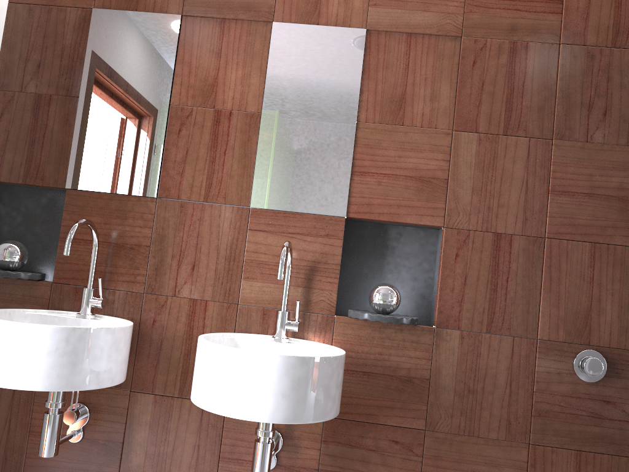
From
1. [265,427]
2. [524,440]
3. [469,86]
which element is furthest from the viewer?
[469,86]

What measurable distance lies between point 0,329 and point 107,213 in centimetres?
55

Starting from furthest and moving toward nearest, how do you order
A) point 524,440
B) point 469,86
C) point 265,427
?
point 469,86 → point 524,440 → point 265,427

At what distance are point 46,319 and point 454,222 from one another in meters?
1.33

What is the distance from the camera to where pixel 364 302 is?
1.85 meters

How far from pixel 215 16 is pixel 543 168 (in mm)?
1199

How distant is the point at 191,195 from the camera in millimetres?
1807

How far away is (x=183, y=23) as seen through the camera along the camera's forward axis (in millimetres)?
1866

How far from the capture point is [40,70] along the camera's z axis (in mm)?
1885

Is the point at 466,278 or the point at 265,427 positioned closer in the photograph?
the point at 265,427

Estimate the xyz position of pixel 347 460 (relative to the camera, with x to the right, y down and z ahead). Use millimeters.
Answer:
(104, 698, 1697)

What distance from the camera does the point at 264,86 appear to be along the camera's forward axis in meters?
1.83

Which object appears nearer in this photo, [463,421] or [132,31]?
[463,421]

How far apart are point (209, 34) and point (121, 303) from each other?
0.95 metres

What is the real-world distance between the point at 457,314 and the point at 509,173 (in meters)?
0.48

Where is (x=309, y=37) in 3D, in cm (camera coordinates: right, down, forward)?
(-2, -66, 182)

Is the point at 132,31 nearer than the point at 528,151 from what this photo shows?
No

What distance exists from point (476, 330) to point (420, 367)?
21cm

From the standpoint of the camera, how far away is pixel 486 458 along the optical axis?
1671 millimetres

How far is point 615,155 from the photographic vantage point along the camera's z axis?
172cm

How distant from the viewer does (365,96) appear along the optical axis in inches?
70.9

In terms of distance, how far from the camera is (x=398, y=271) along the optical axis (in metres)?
1.85

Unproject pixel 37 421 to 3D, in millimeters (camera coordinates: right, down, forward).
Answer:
(-900, 602, 1771)
